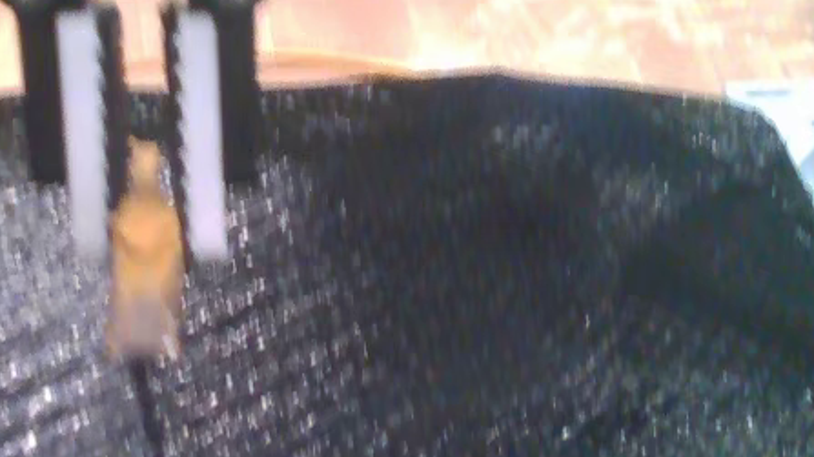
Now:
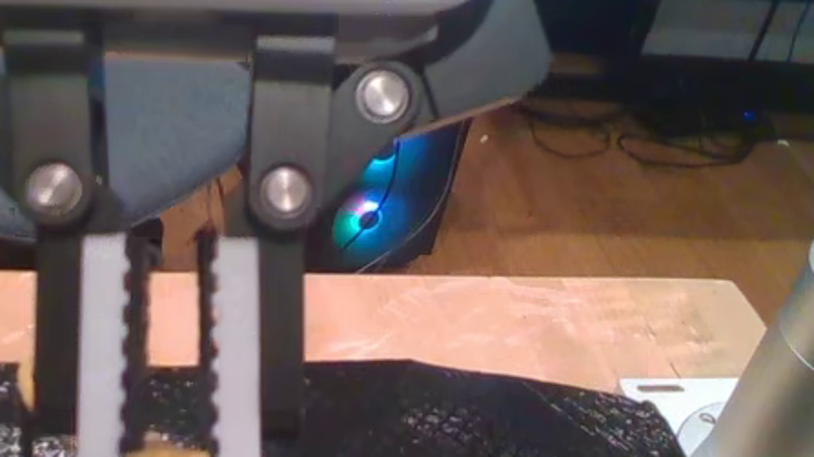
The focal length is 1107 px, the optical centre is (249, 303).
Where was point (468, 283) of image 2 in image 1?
out of view
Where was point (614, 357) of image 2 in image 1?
[721, 60]
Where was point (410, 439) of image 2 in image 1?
[497, 153]
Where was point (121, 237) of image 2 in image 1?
moved
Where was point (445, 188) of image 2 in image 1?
out of view
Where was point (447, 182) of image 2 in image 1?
out of view
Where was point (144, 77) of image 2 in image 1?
out of view
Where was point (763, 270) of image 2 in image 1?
out of view
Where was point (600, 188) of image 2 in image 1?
out of view
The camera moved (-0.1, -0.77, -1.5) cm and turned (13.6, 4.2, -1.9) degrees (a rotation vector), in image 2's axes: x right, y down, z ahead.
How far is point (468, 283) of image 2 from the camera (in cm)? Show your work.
Same point in image 1: out of view, so can't triangulate
Depth by eye ≈ 80.5 cm
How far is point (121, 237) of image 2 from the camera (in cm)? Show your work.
Same point in image 1: it moved, so can't triangulate
Depth by eye ≈ 15.3 cm
